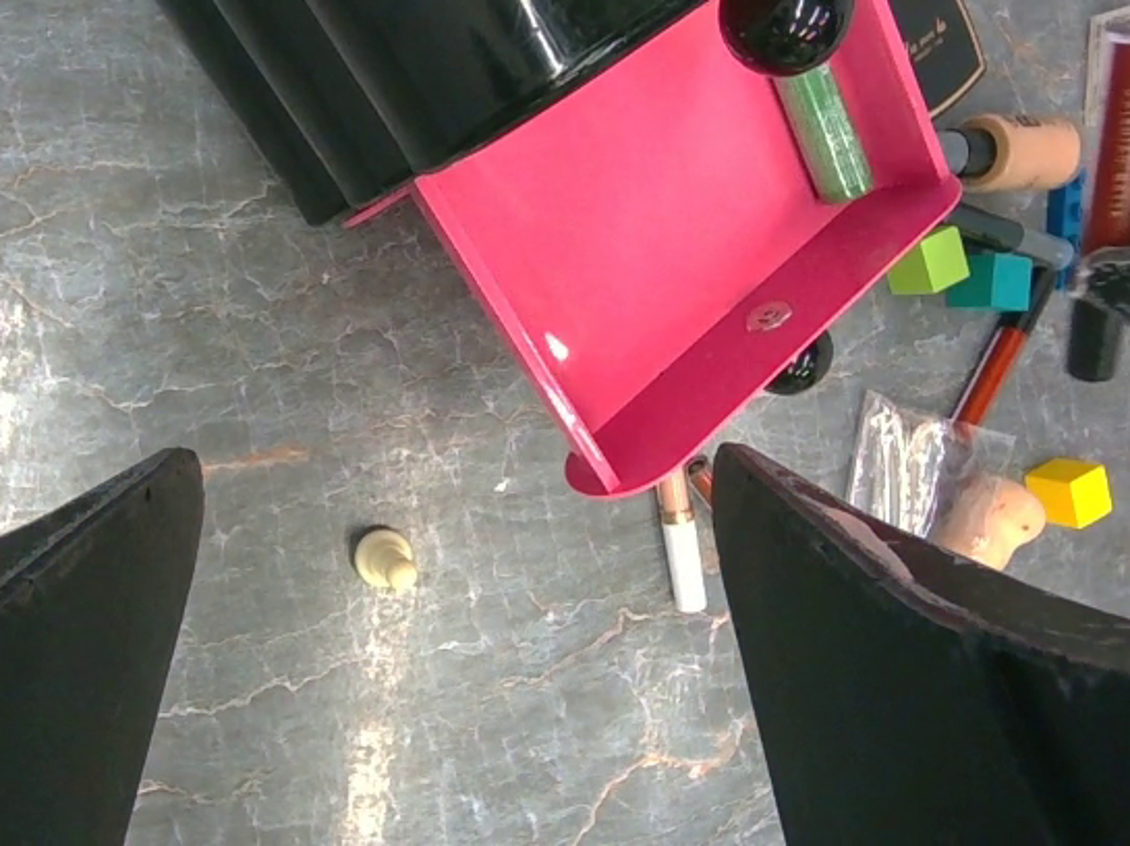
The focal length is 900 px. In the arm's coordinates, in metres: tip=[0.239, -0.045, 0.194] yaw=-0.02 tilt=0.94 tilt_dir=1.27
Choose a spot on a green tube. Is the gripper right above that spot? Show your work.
Green tube: at (813, 104)
Going straight down, the gripper lands at: (280, 406)
Gap right in the image: about 0.169 m
Gap up in the image: about 0.102 m
Image right, in the arm's axes = (cos(yaw), sin(yaw)) = (cos(-0.02), sin(-0.02)) = (1.000, -0.020)
Image up, in the arm's axes = (-sin(yaw), cos(yaw)) = (0.020, 1.000)
Move = gap right * image right + gap up * image up = 0.169 * (1.000, -0.020) + 0.102 * (0.020, 1.000) = (0.171, 0.099) m
New position = tip + move = (0.239, -0.045) + (0.171, 0.099) = (0.410, 0.054) m
Distance to move = sqrt(0.171^2 + 0.099^2) = 0.198 m
Lined up (within 0.02 m)? 0.198 >= 0.02, so no
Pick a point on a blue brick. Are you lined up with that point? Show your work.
Blue brick: at (996, 287)
Going straight down, the gripper lands at: (280, 406)
Gap right in the image: about 0.325 m
Gap up in the image: about 0.047 m
Image right, in the arm's axes = (cos(yaw), sin(yaw)) = (cos(-0.02), sin(-0.02)) = (1.000, -0.020)
Image up, in the arm's axes = (-sin(yaw), cos(yaw)) = (0.020, 1.000)
Move = gap right * image right + gap up * image up = 0.325 * (1.000, -0.020) + 0.047 * (0.020, 1.000) = (0.326, 0.041) m
New position = tip + move = (0.239, -0.045) + (0.326, 0.041) = (0.565, -0.004) m
Distance to move = sqrt(0.326^2 + 0.041^2) = 0.329 m
Lined up (within 0.02 m)? 0.329 >= 0.02, so no
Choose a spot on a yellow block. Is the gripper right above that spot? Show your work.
Yellow block: at (1068, 482)
Going straight down, the gripper lands at: (280, 406)
Gap right in the image: about 0.379 m
Gap up in the image: about -0.047 m
Image right, in the arm's axes = (cos(yaw), sin(yaw)) = (cos(-0.02), sin(-0.02)) = (1.000, -0.020)
Image up, in the arm's axes = (-sin(yaw), cos(yaw)) = (0.020, 1.000)
Move = gap right * image right + gap up * image up = 0.379 * (1.000, -0.020) + (-0.047) * (0.020, 1.000) = (0.378, -0.055) m
New position = tip + move = (0.239, -0.045) + (0.378, -0.055) = (0.617, -0.100) m
Distance to move = sqrt(0.378^2 + (-0.055)^2) = 0.382 m
Lined up (within 0.02 m)? 0.382 >= 0.02, so no
